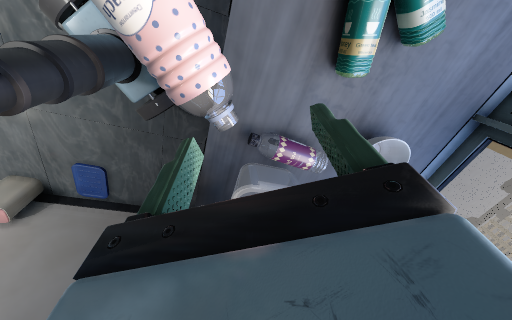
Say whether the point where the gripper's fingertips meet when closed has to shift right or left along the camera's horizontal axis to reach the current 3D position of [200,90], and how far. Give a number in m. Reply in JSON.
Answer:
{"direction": "left", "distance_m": 0.042}

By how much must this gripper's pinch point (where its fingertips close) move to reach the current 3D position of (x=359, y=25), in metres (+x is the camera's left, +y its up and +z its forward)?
(-0.185, 0.216, 0.194)

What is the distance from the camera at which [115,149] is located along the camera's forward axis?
4.615 ft

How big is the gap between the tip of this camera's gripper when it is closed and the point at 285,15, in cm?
34.2

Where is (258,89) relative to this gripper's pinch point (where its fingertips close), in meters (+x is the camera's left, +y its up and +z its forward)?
(-0.008, 0.139, 0.292)

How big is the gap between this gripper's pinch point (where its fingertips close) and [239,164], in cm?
40.3

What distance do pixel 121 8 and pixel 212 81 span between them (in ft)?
0.229

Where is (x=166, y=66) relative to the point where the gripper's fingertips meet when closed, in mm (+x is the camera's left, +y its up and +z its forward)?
(65, 49, -5)

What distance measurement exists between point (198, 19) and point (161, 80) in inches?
2.12

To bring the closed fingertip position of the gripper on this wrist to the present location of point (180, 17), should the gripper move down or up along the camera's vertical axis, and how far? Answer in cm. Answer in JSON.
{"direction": "up", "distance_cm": 7.8}

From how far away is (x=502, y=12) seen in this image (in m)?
0.404

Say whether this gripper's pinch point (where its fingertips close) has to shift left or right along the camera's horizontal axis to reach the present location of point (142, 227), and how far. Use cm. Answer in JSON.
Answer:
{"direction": "left", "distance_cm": 3.8}

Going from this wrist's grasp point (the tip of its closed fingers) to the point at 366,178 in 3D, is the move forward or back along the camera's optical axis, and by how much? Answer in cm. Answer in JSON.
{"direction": "back", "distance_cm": 9.0}

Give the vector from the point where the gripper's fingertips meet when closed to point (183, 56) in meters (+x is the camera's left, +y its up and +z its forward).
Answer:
(0.051, 0.055, -0.007)

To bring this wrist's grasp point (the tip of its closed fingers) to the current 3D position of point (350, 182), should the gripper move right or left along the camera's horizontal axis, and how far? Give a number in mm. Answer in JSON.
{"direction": "right", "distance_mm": 32}

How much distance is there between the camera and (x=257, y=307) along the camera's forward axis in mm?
41

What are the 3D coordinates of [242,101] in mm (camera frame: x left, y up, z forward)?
(31, 136, 454)

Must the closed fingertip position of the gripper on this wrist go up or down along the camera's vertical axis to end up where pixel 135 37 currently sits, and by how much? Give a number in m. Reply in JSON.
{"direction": "up", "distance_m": 0.065}

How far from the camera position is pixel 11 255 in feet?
3.891

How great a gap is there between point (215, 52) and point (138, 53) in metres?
0.057
